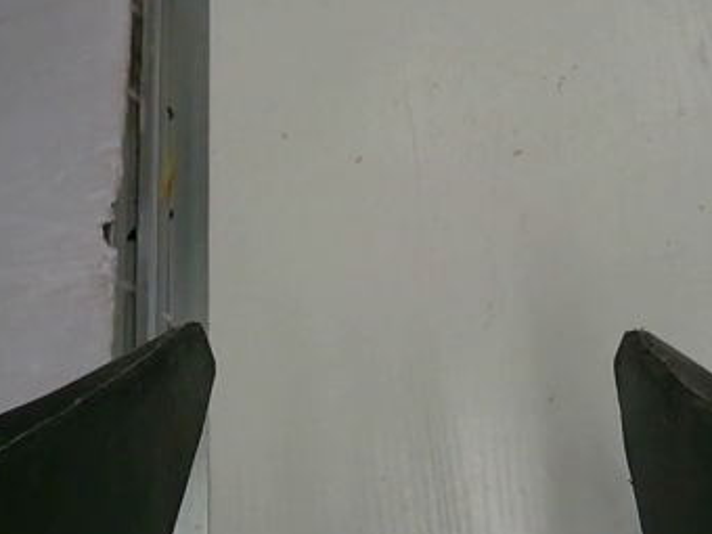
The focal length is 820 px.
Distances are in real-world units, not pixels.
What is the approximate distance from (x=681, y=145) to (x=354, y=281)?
13.3 cm

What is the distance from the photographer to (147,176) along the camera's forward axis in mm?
391

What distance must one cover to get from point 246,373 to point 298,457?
0.132 feet

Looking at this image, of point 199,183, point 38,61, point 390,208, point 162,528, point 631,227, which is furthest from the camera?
point 38,61

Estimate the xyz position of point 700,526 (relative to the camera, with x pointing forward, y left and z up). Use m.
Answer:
(0.099, -0.043, -0.033)

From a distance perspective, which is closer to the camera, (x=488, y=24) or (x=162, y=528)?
(x=162, y=528)

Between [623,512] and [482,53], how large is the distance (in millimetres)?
186

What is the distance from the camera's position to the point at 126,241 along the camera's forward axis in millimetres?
380

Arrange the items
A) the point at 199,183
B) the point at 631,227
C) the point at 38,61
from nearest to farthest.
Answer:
the point at 631,227, the point at 199,183, the point at 38,61

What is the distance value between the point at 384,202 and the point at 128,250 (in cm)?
12.6

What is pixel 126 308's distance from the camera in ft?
1.201

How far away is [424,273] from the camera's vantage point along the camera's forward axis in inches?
12.23

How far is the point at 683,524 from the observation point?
0.106 meters

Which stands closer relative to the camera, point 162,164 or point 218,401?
point 218,401

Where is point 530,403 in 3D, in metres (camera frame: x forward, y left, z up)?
(0.283, -0.061, -0.048)

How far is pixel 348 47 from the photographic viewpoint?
0.357 meters

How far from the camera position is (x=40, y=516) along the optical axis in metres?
0.093

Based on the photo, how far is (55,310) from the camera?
14.51 inches

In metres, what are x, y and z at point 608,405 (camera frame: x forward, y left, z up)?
(0.273, -0.086, -0.047)

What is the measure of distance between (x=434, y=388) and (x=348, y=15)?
0.561ft

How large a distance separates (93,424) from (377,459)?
20.2cm

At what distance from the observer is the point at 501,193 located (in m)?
0.310

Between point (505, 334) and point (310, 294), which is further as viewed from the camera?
point (310, 294)
